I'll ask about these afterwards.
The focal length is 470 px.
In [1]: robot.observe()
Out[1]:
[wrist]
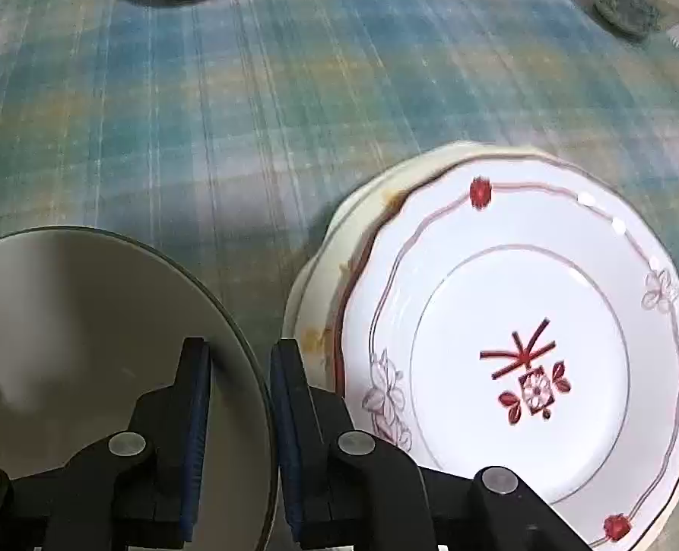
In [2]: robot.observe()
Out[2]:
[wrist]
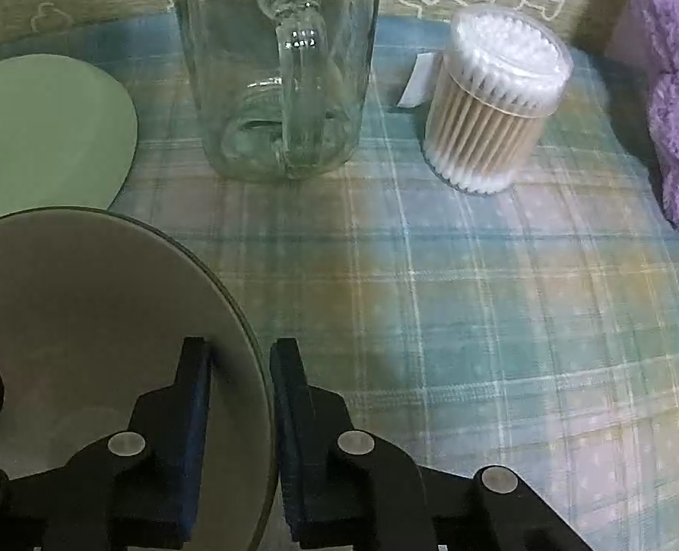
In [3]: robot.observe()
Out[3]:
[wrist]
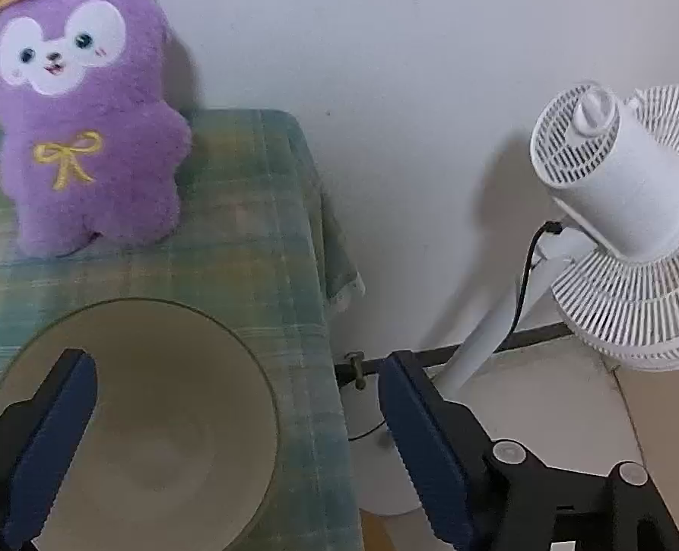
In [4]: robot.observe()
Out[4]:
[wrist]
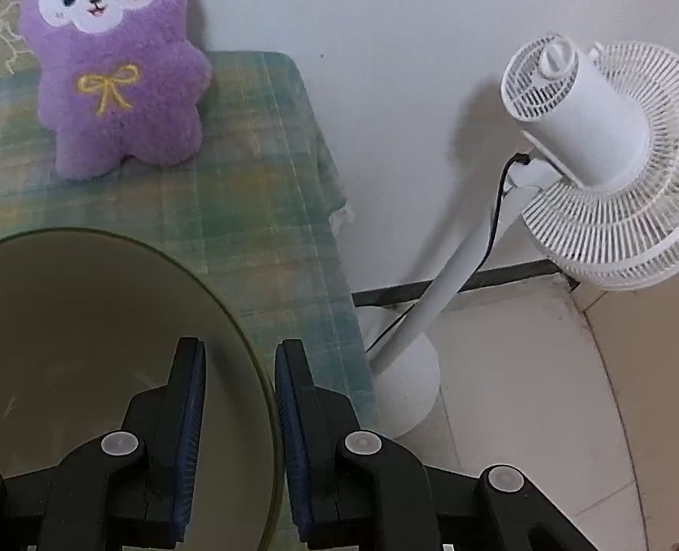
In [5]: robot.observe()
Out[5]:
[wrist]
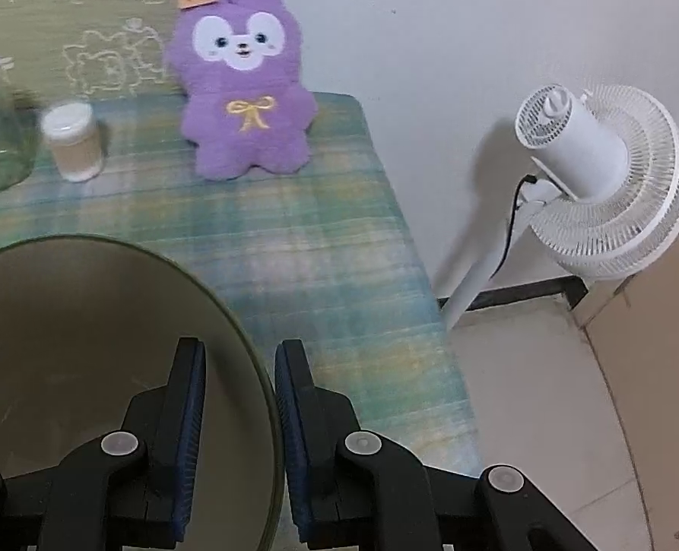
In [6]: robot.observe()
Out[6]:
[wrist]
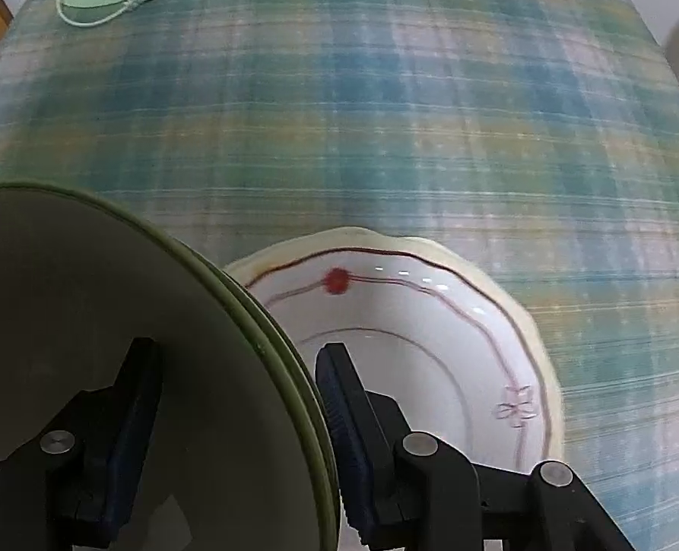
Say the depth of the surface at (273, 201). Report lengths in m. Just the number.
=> 0.287
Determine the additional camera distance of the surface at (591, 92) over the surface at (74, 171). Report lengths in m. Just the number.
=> 0.051
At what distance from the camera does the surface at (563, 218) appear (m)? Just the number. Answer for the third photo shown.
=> 0.401
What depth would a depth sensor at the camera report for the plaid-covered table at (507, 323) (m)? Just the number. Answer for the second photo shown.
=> 0.192
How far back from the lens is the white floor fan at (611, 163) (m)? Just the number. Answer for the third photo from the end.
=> 0.401
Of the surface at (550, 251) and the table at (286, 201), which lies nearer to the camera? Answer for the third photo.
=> table at (286, 201)
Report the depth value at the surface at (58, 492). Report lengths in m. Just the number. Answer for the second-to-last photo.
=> 0.060
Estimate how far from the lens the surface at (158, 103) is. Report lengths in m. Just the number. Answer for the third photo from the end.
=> 0.290
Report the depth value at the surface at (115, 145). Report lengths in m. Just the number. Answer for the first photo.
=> 0.229
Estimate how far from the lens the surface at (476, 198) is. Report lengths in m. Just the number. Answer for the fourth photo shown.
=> 0.783
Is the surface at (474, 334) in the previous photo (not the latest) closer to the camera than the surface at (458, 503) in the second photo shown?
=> nope
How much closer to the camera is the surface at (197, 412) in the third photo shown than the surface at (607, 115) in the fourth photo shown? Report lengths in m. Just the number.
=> 0.175
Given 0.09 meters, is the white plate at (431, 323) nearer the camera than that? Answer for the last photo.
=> nope
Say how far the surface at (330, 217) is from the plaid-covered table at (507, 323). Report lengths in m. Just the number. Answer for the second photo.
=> 0.091
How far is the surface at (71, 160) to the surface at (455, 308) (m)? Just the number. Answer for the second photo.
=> 0.184
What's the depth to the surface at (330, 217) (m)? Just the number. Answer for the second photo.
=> 0.206
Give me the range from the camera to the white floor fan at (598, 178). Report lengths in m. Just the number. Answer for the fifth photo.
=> 0.543
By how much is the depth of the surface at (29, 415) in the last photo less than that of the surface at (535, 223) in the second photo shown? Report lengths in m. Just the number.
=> 0.107
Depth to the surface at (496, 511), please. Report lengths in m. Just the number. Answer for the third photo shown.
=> 0.073
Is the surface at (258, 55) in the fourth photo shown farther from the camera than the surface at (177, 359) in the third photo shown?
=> yep
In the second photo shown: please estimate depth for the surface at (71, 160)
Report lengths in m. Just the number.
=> 0.185
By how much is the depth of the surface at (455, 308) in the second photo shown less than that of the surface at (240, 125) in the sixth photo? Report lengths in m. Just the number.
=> 0.115
